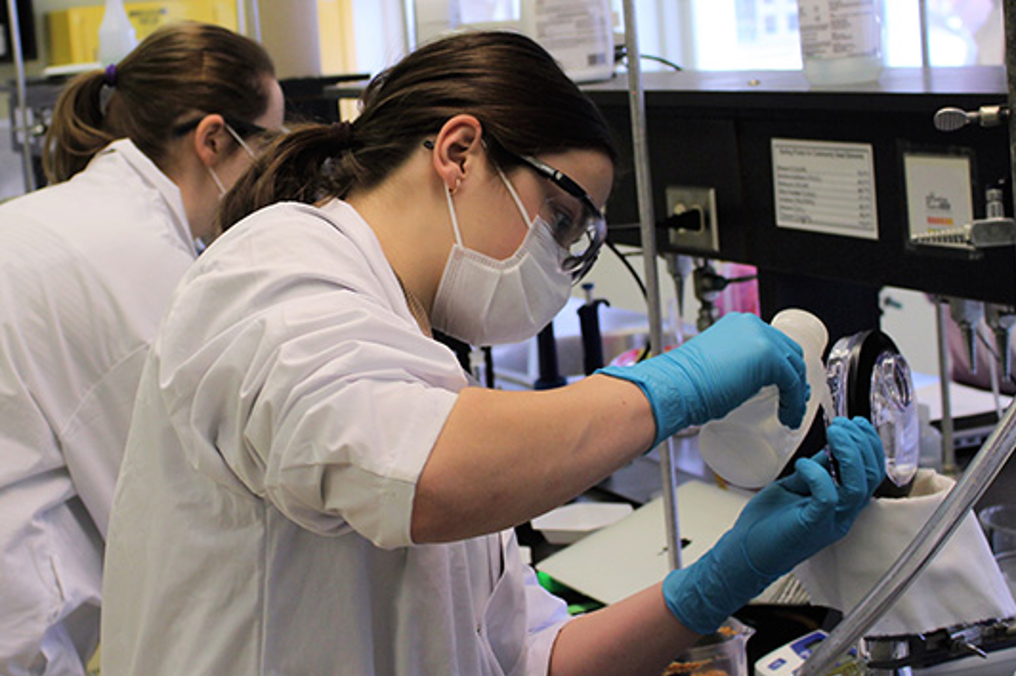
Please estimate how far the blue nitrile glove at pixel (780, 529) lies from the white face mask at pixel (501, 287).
Approximately 0.3 m.
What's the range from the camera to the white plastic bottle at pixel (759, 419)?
That's 1.4 m.
